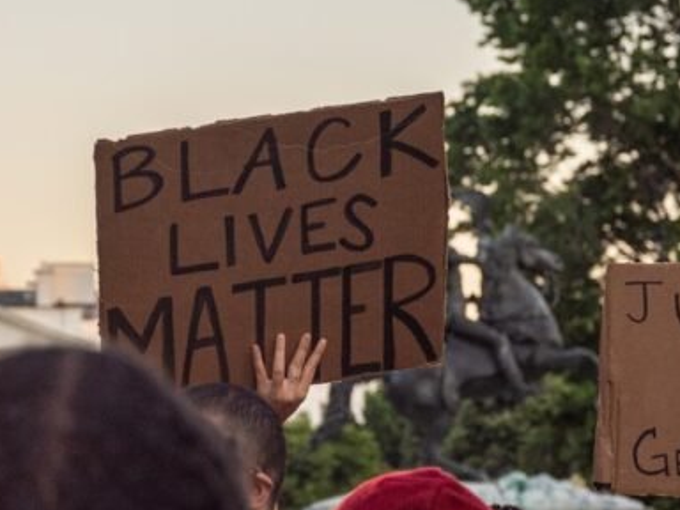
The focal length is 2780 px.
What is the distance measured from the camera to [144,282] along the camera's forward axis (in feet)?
17.3

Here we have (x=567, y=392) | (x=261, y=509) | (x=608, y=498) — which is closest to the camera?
(x=261, y=509)

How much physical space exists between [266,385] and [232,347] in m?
0.14

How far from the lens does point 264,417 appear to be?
4.00m

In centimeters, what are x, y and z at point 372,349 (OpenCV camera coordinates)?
(6, 18, 521)

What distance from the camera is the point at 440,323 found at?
17.2 ft

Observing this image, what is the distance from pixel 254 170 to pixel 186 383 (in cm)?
48

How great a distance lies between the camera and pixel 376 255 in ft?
17.3

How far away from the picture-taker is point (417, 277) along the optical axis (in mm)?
5269

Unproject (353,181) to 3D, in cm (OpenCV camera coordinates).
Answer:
(3, -14, 529)

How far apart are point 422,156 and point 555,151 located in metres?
33.8

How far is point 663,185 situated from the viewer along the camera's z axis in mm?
39434

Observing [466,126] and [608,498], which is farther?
[466,126]

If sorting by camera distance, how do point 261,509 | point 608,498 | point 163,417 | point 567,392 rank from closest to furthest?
1. point 163,417
2. point 261,509
3. point 608,498
4. point 567,392

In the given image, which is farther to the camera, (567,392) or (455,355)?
(567,392)

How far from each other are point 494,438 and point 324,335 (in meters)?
39.2

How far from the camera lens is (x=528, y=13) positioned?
129 feet

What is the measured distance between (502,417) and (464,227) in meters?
16.4

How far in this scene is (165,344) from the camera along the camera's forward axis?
515 cm

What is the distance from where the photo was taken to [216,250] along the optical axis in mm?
5274

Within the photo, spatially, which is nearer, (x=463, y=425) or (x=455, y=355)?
(x=455, y=355)

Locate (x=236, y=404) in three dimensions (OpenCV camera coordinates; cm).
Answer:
(-15, 22, 400)

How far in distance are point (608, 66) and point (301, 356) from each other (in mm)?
34181
